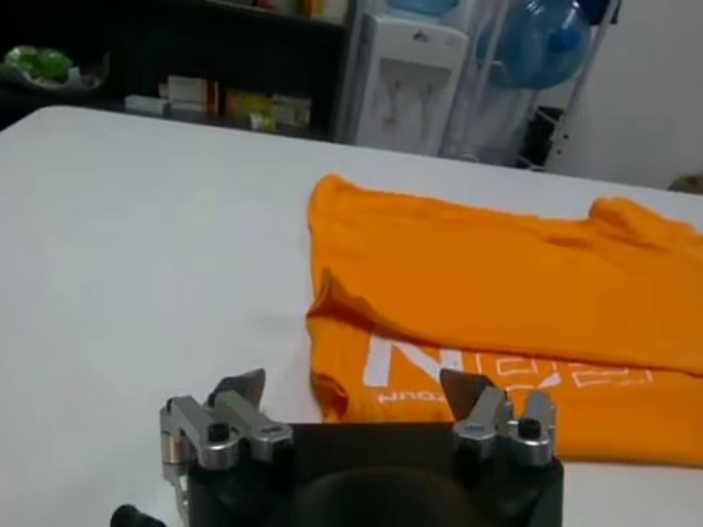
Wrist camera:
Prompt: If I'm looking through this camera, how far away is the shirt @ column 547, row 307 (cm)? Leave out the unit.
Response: 36.0

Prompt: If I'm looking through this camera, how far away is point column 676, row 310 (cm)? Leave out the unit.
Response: 39.3

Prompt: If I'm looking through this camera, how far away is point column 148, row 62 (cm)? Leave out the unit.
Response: 170.6

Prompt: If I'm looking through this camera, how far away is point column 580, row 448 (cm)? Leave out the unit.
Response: 24.5

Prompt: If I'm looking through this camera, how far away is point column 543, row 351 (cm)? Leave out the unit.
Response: 31.0

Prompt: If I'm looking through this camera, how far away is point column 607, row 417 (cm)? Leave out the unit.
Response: 26.9

